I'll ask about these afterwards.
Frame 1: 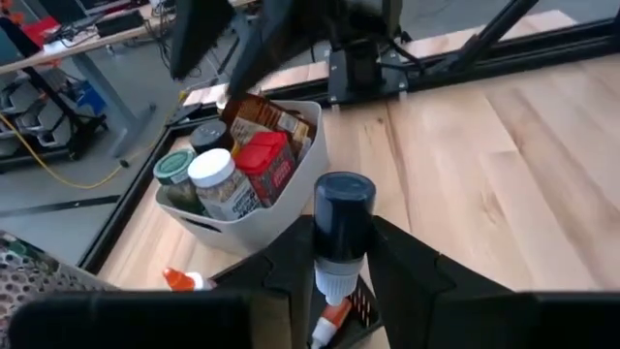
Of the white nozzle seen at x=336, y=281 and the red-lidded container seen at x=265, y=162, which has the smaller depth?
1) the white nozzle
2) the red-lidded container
1

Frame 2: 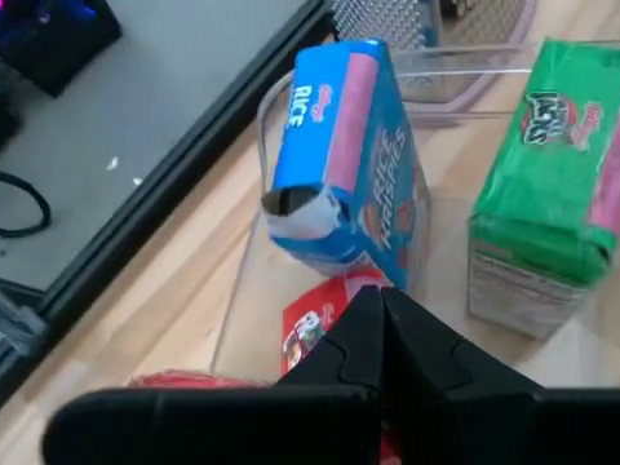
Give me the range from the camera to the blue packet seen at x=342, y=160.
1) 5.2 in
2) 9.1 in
1

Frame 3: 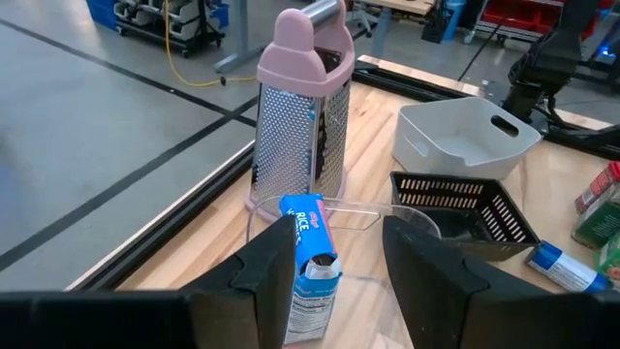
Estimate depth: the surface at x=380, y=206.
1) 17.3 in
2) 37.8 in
1

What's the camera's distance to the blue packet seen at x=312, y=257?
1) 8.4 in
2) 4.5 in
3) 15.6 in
1

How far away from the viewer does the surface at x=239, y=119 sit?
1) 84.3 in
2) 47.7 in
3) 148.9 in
1

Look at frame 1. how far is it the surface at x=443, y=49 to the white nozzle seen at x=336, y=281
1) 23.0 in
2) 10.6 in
1

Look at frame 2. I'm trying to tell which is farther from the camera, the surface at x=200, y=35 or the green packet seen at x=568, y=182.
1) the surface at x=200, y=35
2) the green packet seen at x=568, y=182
1

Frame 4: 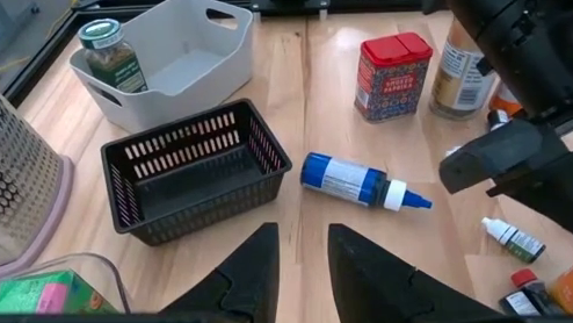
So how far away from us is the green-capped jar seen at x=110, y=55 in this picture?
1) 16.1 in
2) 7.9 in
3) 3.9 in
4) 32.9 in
1

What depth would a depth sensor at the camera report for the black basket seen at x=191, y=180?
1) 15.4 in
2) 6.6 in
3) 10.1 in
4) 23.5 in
1

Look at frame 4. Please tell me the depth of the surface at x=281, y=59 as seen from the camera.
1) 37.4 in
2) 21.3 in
2

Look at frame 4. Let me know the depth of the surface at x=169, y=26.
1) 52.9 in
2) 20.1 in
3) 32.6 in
2

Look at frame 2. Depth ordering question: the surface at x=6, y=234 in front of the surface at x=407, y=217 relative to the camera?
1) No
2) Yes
1

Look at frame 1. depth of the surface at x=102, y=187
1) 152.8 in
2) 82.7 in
2

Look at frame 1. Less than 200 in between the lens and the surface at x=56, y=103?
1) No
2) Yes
2

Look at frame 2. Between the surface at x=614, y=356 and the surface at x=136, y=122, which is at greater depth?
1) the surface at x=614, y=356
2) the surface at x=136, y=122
2

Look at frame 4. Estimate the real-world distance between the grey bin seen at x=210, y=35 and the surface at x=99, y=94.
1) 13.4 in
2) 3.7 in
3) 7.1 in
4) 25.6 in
3

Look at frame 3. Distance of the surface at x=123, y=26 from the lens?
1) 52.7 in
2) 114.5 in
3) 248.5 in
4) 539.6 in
2

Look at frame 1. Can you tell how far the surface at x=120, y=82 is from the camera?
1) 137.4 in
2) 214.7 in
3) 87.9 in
1

